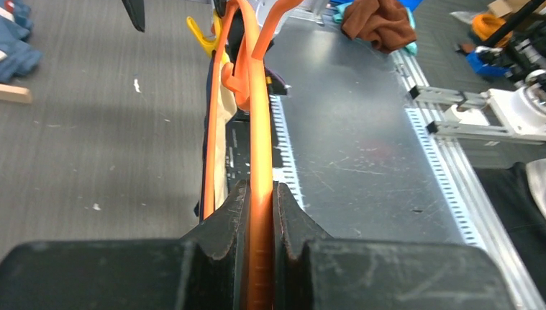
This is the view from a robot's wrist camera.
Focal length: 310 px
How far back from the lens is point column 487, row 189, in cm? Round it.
74 cm
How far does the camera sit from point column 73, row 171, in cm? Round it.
44 cm
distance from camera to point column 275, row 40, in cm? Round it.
75 cm
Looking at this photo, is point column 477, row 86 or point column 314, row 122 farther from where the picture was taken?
point column 477, row 86
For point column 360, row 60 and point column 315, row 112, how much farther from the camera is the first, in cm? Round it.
16 cm
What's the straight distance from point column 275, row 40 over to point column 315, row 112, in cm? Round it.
22 cm
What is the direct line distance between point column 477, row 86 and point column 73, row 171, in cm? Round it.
296 cm
